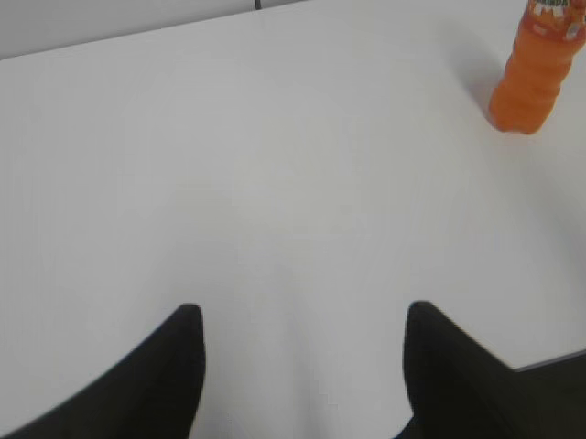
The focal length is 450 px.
How far to the left or right of where the gripper is pointing is the bottle at <552, 27>, in cm? Positive means right.
+20.1
Report the bottle at <552, 27>'s offset above or below the gripper's aim line in the gripper's frame. Give it in cm. Use signs: + is up.
+7.7
Robot self-check: advance 70 cm in gripper direction; still short of the bottle at <552, 27>? (Y/N)
N.
